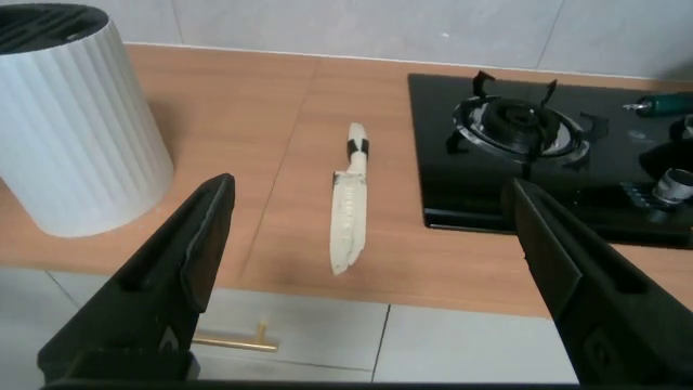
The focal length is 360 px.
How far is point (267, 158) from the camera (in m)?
0.487
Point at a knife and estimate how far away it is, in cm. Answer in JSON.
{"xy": [348, 226], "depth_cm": 39.3}
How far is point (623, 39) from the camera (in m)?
0.750
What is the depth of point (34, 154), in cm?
32.0
